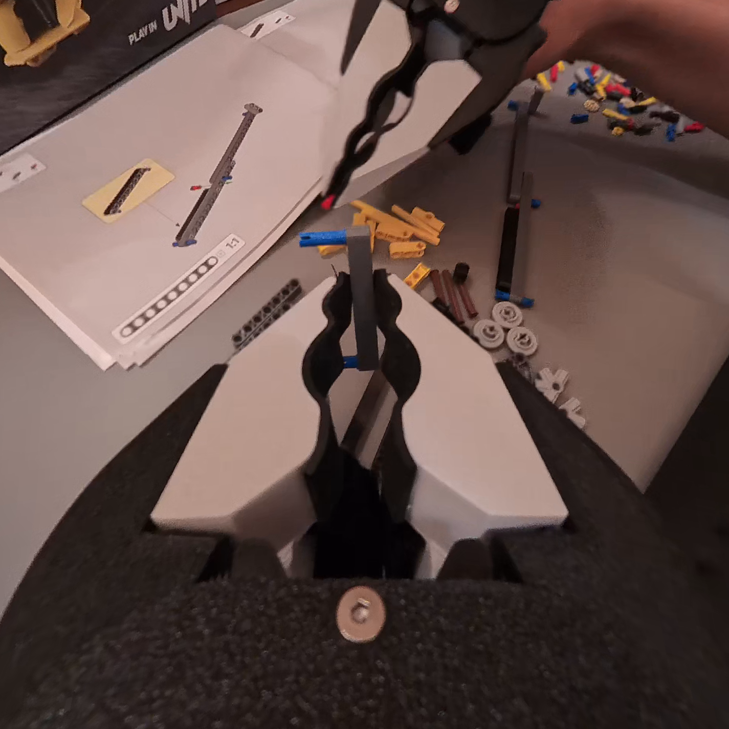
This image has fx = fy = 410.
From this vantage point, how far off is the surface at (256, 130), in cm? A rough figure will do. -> 29
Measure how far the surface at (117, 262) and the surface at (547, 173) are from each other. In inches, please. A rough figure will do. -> 12
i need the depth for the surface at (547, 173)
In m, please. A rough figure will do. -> 0.31
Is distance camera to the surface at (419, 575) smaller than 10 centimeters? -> nope
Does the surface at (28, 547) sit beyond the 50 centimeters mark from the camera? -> nope
